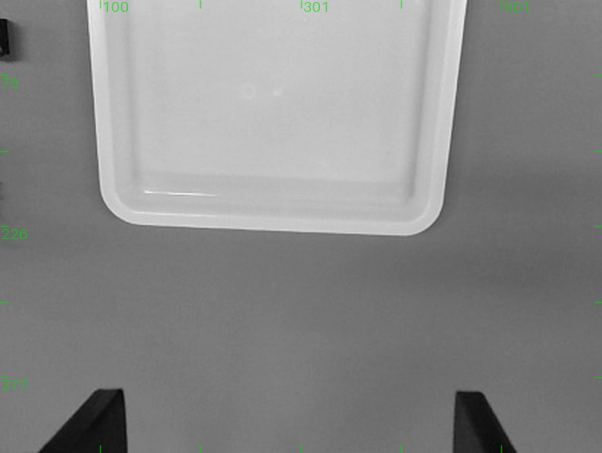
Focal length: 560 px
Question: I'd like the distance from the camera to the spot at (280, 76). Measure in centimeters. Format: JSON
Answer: {"answer_cm": 53.1}

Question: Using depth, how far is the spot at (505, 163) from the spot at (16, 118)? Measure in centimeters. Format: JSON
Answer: {"answer_cm": 48.5}

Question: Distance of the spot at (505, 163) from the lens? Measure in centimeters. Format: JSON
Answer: {"answer_cm": 55.5}

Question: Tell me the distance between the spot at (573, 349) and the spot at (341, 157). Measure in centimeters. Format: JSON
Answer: {"answer_cm": 34.7}

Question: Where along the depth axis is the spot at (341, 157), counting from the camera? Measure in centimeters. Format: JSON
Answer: {"answer_cm": 55.8}

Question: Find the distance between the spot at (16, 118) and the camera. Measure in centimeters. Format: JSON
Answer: {"answer_cm": 55.6}

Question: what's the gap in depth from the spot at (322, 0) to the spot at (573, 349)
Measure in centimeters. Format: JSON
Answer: {"answer_cm": 11.9}

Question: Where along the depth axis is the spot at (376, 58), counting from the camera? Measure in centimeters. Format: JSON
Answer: {"answer_cm": 52.4}

